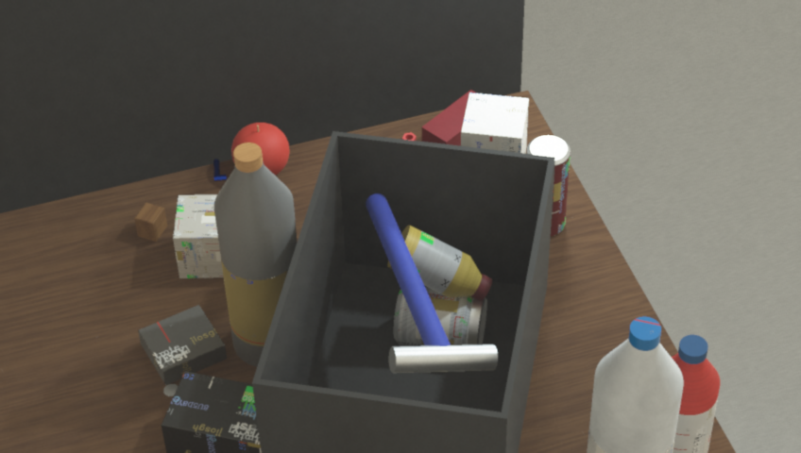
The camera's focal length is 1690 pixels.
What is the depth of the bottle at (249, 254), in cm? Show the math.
Real span ~ 8.2 cm
Edges: (221, 258), (293, 248)
Span in pixels = sqrt((293 - 221)**2 + (258 - 248)**2) = 73 px
Distance from the camera = focal length * real span / span in pixels = 1690 * 8.2 / 73 = 189.8 cm
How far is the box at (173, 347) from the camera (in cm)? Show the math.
Real span ~ 8.3 cm
Edges: (150, 358), (214, 330)
Span in pixels = sqrt((214 - 150)**2 + (358 - 330)**2) = 70 px
Distance from the camera = focal length * real span / span in pixels = 1690 * 8.3 / 70 = 200.4 cm
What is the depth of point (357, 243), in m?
2.083
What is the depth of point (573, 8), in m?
3.679
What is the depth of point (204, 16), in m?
2.139
